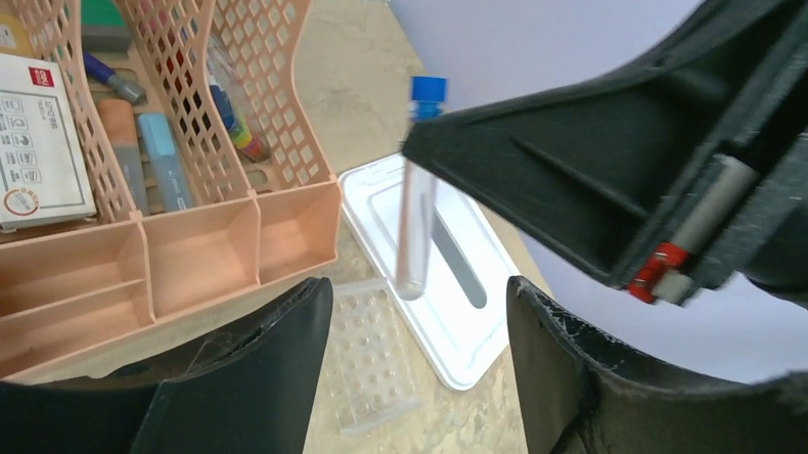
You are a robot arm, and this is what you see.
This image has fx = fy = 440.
**Question:** Determine if the end effector, advanced 9 centimetres along its pointing direction, would still be short of the blue cap @ (429,86). Write 1 for yes and 0 for no.
**Answer:** 0

